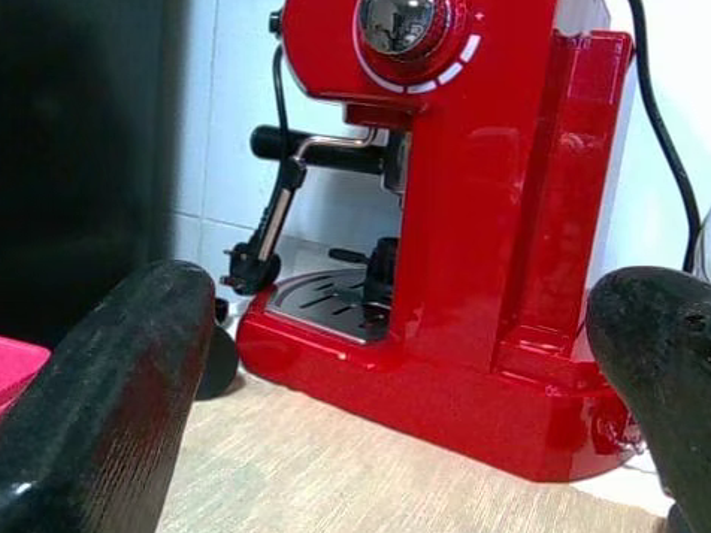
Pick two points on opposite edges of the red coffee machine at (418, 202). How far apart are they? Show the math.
Physical size ≈ 20.6 cm
Opposite edges: (269, 205), (601, 200)
Apparent size = √((601 − 269)² + (205 − 200)²) = 332 px
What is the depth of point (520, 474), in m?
0.315
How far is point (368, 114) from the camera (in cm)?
36.7
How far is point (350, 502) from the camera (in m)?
0.273
